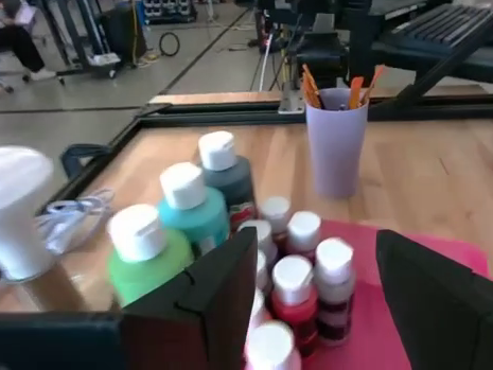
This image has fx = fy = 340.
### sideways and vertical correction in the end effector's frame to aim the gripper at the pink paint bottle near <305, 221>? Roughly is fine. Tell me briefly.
Move the gripper 1 centimeter right and 7 centimeters down.

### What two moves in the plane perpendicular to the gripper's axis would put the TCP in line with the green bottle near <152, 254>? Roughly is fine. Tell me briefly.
It's 9 centimeters left and 5 centimeters down.

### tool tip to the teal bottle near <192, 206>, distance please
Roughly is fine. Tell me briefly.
Approximately 15 centimeters.

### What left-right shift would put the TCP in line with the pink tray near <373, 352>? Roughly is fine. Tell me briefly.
Approximately 6 centimeters right.

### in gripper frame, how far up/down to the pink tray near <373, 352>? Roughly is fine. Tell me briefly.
Move the gripper 18 centimeters down.

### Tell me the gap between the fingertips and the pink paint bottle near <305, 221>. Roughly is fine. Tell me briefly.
Looks like 17 centimeters.

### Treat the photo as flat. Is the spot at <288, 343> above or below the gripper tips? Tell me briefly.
The spot at <288, 343> appears below the gripper tips in the photo.

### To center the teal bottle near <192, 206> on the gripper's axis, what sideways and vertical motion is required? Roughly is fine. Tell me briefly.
Go 7 centimeters left and 4 centimeters down.

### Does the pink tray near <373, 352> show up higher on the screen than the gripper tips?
No.

